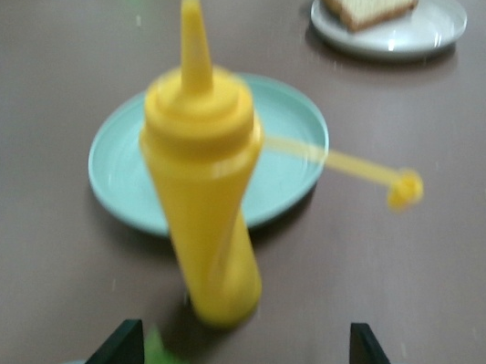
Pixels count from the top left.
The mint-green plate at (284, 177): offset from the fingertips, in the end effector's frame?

right 0.021 m; up 0.065 m; forward 0.128 m

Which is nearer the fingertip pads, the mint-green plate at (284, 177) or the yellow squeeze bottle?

the yellow squeeze bottle

